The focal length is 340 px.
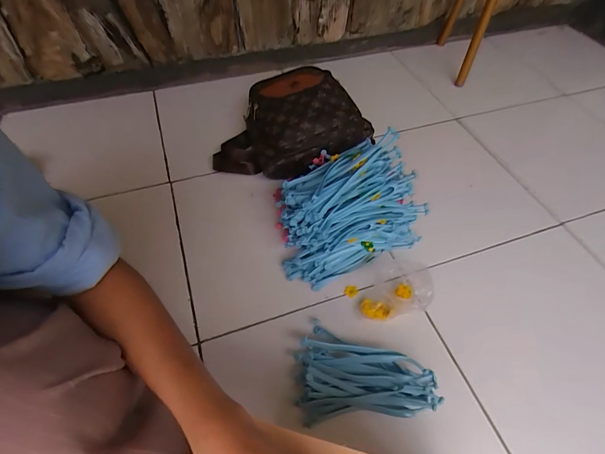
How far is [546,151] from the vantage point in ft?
3.783

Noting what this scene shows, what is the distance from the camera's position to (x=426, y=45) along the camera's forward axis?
1.136 m

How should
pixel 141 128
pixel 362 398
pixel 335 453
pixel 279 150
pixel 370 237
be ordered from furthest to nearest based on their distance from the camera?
pixel 141 128 → pixel 279 150 → pixel 370 237 → pixel 362 398 → pixel 335 453

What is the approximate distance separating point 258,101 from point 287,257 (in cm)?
35.6

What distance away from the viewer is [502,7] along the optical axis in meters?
1.174

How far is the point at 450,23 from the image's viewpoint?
1.120m

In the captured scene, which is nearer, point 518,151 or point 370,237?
point 370,237

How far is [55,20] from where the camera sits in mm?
780

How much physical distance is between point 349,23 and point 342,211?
738mm

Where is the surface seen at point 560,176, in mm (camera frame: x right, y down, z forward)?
(894, -174, 1185)

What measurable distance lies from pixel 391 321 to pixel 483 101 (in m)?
0.849

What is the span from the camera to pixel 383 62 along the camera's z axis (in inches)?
43.98

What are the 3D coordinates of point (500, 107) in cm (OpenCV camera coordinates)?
(60.0, -36.3, 103.7)

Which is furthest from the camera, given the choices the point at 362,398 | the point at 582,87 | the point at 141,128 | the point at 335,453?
the point at 582,87

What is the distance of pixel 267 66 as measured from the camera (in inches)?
40.36

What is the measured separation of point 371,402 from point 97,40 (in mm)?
1006

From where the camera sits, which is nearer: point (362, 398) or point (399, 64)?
point (362, 398)

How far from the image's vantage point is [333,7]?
37.53 inches

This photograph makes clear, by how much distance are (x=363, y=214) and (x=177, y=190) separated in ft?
1.404

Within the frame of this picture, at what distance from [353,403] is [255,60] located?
0.934 metres

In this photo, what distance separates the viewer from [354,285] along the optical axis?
2.108 feet

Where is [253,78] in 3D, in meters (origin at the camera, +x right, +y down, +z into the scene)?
(-0.141, -0.427, 0.980)

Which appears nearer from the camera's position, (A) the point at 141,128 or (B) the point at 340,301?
(B) the point at 340,301
